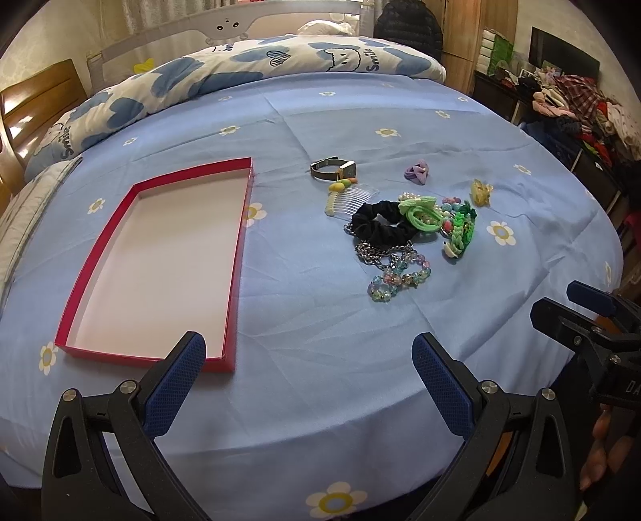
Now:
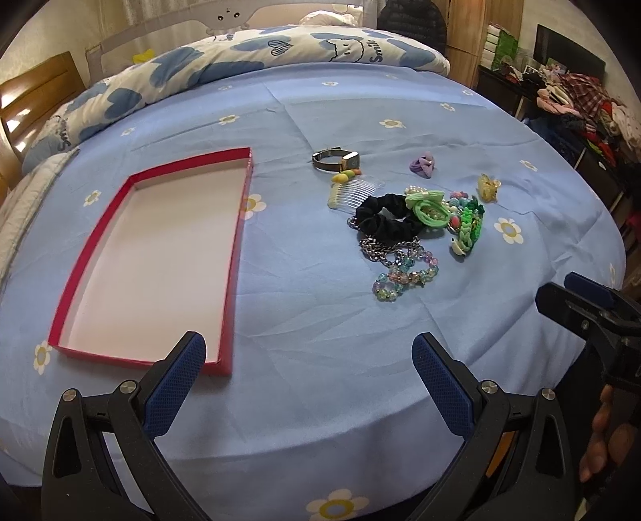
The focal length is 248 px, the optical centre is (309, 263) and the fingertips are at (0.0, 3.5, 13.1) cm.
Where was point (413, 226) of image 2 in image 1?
[406, 231]
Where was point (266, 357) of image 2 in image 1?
[267, 355]
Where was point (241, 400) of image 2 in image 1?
[244, 396]
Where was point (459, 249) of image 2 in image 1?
[451, 251]
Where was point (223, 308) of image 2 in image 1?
[227, 309]
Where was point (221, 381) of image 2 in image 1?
[225, 377]
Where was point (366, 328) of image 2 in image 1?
[362, 327]
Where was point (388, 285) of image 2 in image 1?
[382, 286]
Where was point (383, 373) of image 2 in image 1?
[378, 369]
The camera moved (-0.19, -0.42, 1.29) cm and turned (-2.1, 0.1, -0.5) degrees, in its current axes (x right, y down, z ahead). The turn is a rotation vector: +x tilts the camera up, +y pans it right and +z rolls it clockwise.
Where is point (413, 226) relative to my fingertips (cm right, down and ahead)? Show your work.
In image 1: (406, 231)
Lens distortion: small
Without the rotation = (406, 231) rotated by (2.1, -0.1, 0.5) degrees = (406, 223)
Shift in x = 406 - 413 = -7 px, too small to triangulate
Depth ~ 22.8 cm
Right of the camera ~ 10.3 cm
Down from the camera ~ -3.7 cm
Offset = (right, down, depth) - fingertips = (10.3, -3.7, 22.8) - (0.0, 3.5, 13.1) = (10.3, -7.2, 9.7) cm
Would the fingertips close on that exact spot? no
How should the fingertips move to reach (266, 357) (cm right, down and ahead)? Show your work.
In image 1: (267, 355)
Lens distortion: small
Without the rotation = (267, 355) rotated by (2.1, -0.1, 0.5) degrees = (266, 344)
Shift in y = 344 - 357 = -13 px
Pixels from centre = 344 - 263 = 81 px
Depth = (focal length * move down - pixels from centre * move ahead) / shift = (248 * (-0.42) - 81 * 1.29) / (-13) = (-104.16 - 104.49) / (-13) = -208.65 / (-13) = 16.1 cm
Right of the camera ~ -2.9 cm
Down from the camera ~ 6.4 cm
Offset = (right, down, depth) - fingertips = (-2.9, 6.4, 16.1) - (0.0, 3.5, 13.1) = (-2.9, 2.9, 3.0) cm
Would the fingertips close on that exact spot? no
